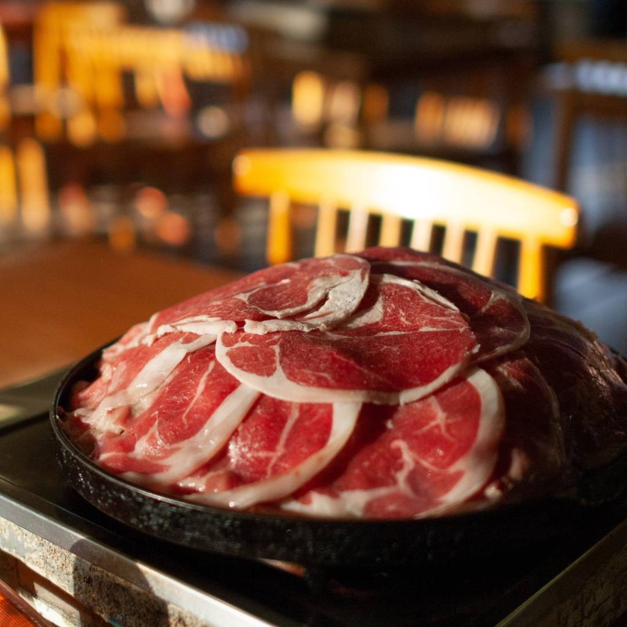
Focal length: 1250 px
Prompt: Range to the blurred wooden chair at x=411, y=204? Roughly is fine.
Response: 141 centimeters

